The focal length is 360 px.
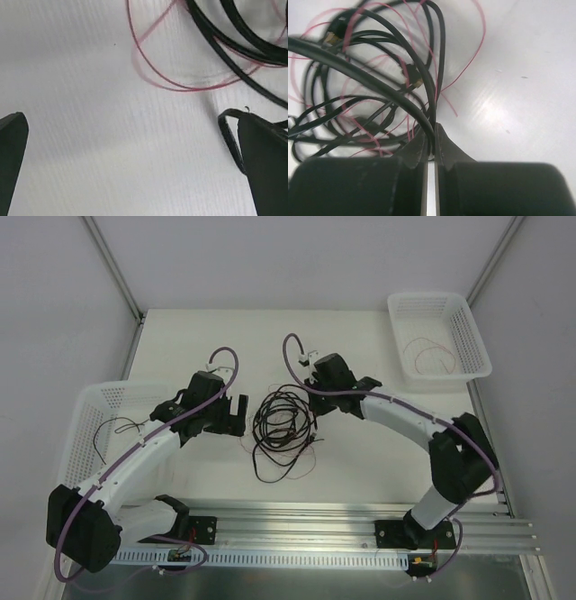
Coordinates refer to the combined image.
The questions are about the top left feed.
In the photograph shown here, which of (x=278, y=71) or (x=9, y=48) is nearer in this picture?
(x=9, y=48)

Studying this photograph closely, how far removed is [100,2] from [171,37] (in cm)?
5.6

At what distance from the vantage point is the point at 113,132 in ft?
0.881

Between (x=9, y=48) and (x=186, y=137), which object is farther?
(x=186, y=137)

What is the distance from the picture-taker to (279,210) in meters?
0.111

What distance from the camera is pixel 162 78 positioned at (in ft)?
0.854

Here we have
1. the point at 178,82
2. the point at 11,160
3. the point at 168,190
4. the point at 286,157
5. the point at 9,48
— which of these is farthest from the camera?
the point at 168,190

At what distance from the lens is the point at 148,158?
0.279 metres

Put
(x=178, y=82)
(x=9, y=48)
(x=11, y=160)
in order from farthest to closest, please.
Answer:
(x=178, y=82) → (x=9, y=48) → (x=11, y=160)

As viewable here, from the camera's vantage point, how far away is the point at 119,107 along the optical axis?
263 millimetres

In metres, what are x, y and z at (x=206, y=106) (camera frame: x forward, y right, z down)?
(0.272, 0.045, -0.001)

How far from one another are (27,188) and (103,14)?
144 mm

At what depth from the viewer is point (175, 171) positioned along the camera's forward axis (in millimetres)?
286

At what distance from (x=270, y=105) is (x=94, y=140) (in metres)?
0.139

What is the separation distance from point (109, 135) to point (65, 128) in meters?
0.033

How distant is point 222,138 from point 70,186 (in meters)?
0.124

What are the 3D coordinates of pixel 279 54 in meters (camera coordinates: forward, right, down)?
(0.254, 0.094, -0.037)

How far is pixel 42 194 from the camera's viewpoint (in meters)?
0.276

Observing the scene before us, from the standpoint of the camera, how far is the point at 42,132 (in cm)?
26.0

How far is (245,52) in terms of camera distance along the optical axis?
0.838 feet

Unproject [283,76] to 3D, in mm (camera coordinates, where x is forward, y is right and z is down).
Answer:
(273, 104, -24)

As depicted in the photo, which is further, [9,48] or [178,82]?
[178,82]

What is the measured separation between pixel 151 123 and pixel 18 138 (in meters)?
0.144
